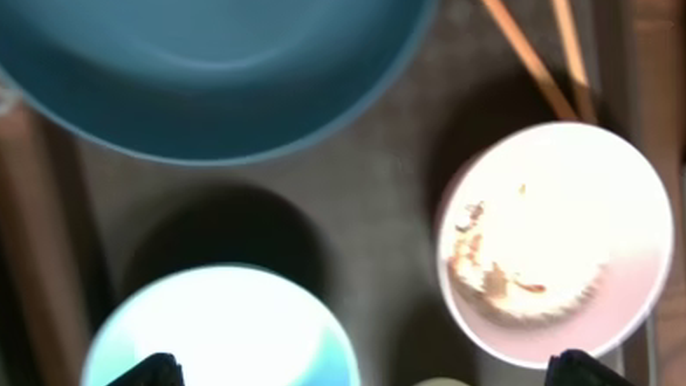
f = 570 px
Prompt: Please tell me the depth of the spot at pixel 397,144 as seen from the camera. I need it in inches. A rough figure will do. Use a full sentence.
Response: The spot at pixel 397,144 appears at a camera distance of 12in.

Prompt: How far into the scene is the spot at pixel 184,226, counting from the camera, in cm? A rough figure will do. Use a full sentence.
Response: The distance from the camera to the spot at pixel 184,226 is 29cm.

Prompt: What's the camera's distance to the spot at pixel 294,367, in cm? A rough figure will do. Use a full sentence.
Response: The spot at pixel 294,367 appears at a camera distance of 30cm.

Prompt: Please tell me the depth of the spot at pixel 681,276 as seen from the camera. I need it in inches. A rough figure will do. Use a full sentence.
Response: From where the picture was taken, the spot at pixel 681,276 is about 13in away.

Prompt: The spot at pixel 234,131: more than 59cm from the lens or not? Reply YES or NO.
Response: NO

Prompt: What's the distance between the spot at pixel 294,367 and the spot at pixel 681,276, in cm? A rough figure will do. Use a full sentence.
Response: The spot at pixel 294,367 and the spot at pixel 681,276 sit about 24cm from each other.

